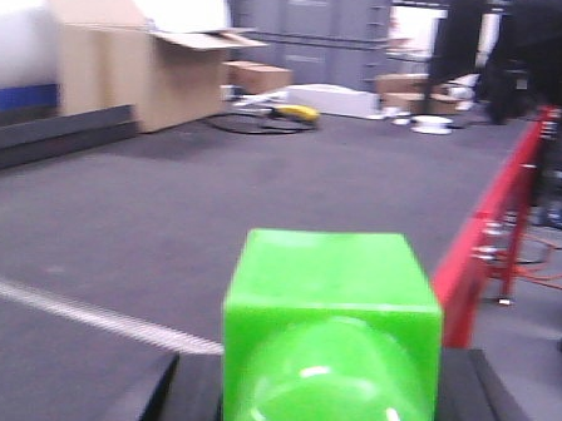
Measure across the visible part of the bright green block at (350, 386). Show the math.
Actual span ≈ 3.3 cm
Edge pixels: (222, 386), (437, 386)
Apparent span = 437 - 222 = 215 px
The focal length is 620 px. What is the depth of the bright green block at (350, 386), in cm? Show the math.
Depth = focal length * actual span / apparent span = 620 * 3.3 / 215 = 9.5 cm
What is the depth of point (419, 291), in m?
0.102
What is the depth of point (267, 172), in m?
1.365
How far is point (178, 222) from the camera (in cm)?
102.9
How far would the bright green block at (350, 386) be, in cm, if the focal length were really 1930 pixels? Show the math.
Depth = focal length * actual span / apparent span = 1930 * 3.3 / 215 = 29.6 cm
